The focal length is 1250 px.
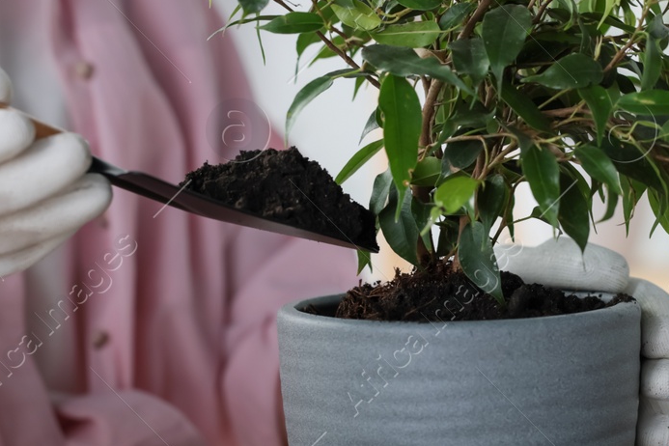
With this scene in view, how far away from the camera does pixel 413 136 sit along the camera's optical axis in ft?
2.22

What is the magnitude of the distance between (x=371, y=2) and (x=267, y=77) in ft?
9.93

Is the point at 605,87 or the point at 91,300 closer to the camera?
the point at 605,87

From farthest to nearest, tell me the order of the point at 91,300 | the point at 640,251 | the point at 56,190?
1. the point at 640,251
2. the point at 91,300
3. the point at 56,190

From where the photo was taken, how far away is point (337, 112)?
354 cm

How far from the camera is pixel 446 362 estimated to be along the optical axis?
656 millimetres

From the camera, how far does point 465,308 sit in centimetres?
70

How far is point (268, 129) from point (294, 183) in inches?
20.5

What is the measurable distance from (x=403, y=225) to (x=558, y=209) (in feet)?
0.31

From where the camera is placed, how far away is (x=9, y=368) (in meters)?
1.17

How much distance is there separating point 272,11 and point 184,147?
94 centimetres

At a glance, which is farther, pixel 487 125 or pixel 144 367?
pixel 144 367

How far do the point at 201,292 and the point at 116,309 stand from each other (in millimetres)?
113

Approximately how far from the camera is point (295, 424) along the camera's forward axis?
0.73m

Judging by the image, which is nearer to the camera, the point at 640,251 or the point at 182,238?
the point at 182,238

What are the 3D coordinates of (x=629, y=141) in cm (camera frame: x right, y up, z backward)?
(16, 5, -69)

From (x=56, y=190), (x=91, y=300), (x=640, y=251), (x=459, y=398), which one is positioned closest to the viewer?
(x=459, y=398)

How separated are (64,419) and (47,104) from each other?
1.00 feet

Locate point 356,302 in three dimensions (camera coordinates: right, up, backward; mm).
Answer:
(13, -47, -735)

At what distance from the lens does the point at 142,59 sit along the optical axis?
4.25 ft

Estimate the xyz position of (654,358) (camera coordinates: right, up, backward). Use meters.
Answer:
(0.20, -0.08, -0.77)

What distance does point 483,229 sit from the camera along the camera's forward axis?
693mm

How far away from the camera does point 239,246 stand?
4.38ft
